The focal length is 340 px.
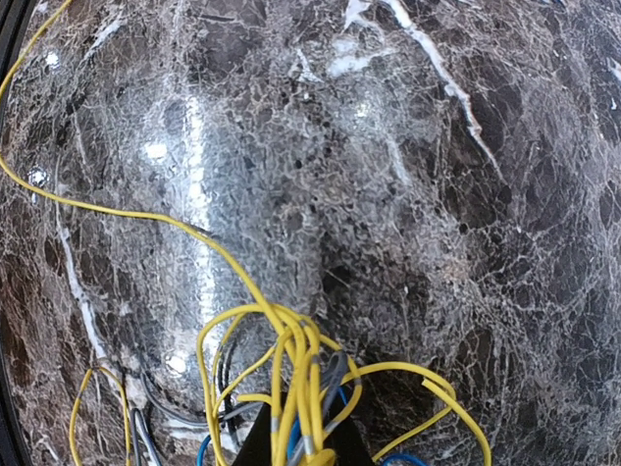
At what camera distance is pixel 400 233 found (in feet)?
0.348

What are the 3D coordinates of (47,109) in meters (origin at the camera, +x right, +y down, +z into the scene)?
(-0.134, -0.064, 0.128)

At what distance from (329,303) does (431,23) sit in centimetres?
11.5

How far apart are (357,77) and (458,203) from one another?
0.187 ft

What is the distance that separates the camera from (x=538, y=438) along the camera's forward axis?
93mm

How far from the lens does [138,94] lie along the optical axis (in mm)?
121

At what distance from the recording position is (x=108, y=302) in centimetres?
11.5

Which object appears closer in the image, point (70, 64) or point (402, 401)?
point (402, 401)

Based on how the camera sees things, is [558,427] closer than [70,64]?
Yes

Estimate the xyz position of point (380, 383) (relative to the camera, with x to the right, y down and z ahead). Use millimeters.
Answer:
(23, 49, 102)

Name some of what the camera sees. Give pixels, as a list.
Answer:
- blue cable (401,455)

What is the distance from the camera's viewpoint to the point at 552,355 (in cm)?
9.6

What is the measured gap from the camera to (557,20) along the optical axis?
0.346 ft

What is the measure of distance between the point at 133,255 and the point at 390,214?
3.70 inches

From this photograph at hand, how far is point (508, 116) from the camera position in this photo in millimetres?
105

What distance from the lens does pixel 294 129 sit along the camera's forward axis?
113 mm

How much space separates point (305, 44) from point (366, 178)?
0.058m
